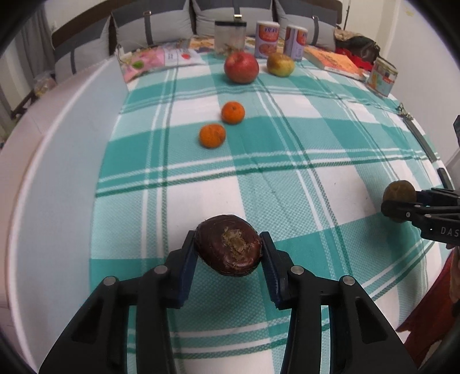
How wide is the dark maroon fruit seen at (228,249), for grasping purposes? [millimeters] About 43 millimeters, judging by the image.
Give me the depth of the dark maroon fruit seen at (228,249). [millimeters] Somewhere near 98 millimeters.
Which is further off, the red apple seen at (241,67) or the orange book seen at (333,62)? The orange book is more distant.
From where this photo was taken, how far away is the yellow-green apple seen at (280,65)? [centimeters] Its depth is about 29.8 centimeters.
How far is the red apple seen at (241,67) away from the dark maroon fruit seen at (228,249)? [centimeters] Straight line: 30.1 centimeters.
